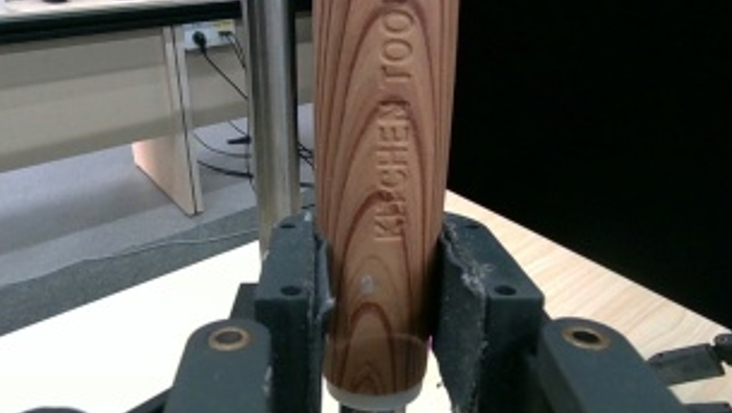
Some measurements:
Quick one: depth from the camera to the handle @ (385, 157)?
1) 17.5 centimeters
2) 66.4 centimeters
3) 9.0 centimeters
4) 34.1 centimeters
3
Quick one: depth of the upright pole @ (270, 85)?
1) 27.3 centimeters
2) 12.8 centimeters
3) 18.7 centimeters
3
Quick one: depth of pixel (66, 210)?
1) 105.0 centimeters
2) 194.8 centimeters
2
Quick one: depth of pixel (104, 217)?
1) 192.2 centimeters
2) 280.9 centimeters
1
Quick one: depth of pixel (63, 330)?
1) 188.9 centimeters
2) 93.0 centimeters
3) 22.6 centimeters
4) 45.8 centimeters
4
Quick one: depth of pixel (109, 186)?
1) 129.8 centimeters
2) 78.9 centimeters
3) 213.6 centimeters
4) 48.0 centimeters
3
